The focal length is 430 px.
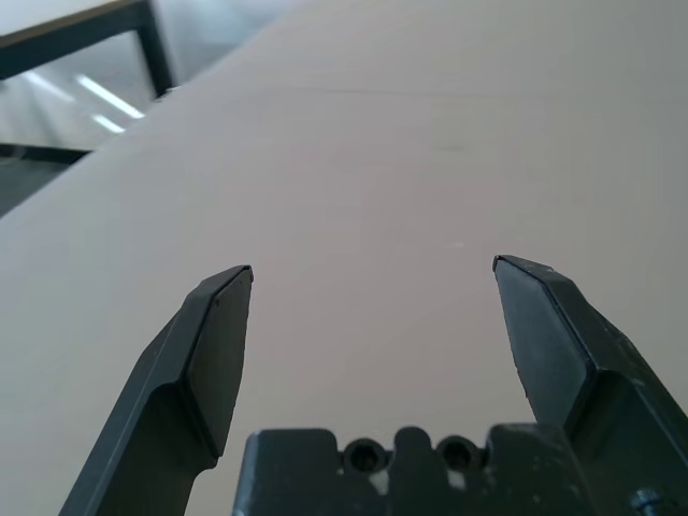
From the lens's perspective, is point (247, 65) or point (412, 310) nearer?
point (412, 310)

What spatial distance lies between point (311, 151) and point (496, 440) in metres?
0.307

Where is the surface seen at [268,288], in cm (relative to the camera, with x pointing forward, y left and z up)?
(22.4, 3.9, -1.5)

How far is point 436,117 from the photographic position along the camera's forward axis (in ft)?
1.258

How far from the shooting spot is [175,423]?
3.08 inches

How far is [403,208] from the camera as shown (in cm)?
27.7

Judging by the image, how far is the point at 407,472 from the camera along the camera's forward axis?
5.6 centimetres

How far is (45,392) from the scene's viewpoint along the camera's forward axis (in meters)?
0.180

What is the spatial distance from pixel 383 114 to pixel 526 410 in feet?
0.976

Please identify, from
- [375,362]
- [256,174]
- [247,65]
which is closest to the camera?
[375,362]

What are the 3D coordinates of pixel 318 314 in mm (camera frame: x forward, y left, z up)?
(209, 12, -26)

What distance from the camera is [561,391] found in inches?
3.25

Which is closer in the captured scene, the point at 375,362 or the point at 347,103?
the point at 375,362

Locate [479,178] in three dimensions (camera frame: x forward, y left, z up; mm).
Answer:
(301, -96, 58)

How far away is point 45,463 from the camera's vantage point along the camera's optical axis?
15.7 centimetres

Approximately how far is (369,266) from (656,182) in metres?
0.218

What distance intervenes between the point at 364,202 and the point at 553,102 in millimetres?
246

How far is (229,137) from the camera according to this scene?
1.198 feet

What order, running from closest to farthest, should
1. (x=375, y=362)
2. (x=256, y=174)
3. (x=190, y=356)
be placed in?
(x=190, y=356)
(x=375, y=362)
(x=256, y=174)

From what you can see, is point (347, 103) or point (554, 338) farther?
point (347, 103)

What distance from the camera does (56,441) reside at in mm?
164

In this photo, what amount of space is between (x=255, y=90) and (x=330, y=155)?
173mm

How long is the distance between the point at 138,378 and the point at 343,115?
0.353 m
